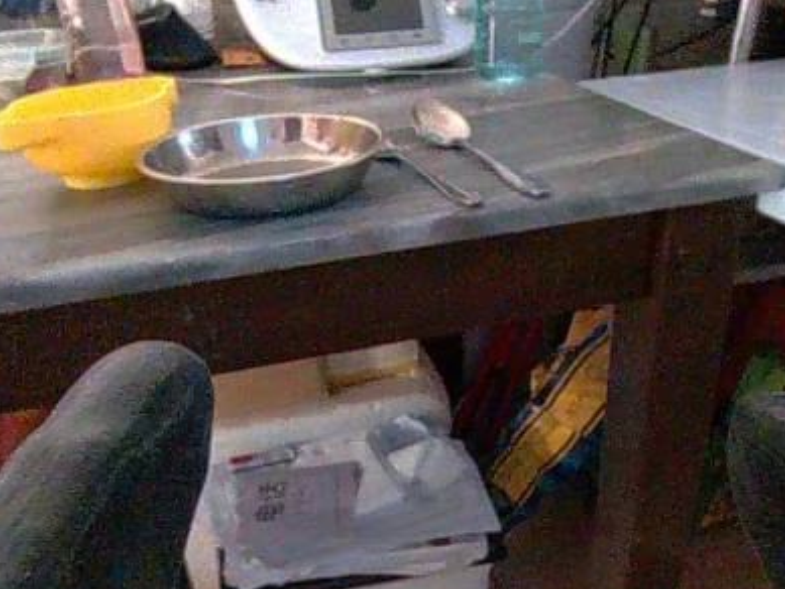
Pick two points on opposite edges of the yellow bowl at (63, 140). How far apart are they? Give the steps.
Real span ≈ 10.6 cm
Opposite edges: (2, 149), (170, 125)
Apparent span = √((170 - 2)² + (149 - 125)²) = 170 px
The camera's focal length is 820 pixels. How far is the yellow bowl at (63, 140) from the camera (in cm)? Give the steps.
Distance = focal length × real span / apparent span = 820 × 10.6 / 170 = 51.1 cm
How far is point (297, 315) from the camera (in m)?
0.497
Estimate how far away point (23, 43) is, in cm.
78.1
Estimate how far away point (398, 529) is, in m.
0.933
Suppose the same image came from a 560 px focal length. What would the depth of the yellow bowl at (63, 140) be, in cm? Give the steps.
Distance = focal length × real span / apparent span = 560 × 10.6 / 170 = 34.9 cm
